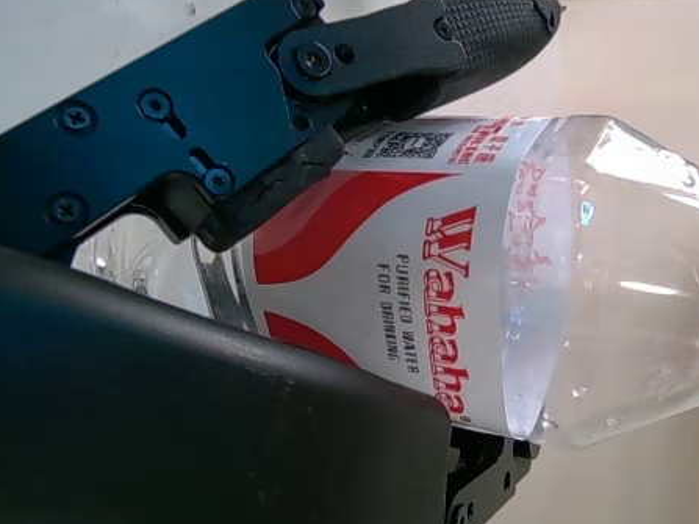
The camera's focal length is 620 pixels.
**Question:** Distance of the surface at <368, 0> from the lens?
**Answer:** 40.5 centimeters

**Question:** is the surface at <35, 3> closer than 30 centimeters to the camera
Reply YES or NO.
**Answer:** YES

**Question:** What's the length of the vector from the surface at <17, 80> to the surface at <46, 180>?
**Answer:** 17.3 centimeters

